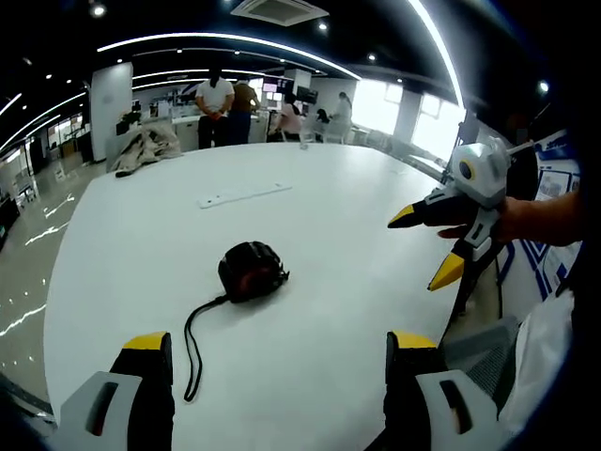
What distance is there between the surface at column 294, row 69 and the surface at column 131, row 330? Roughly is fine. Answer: Roughly 24 feet.
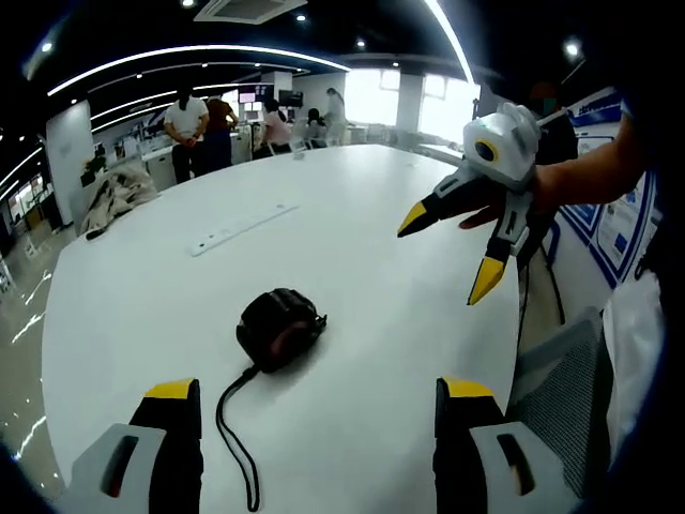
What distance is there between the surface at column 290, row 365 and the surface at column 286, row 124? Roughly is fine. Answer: Roughly 11 feet.
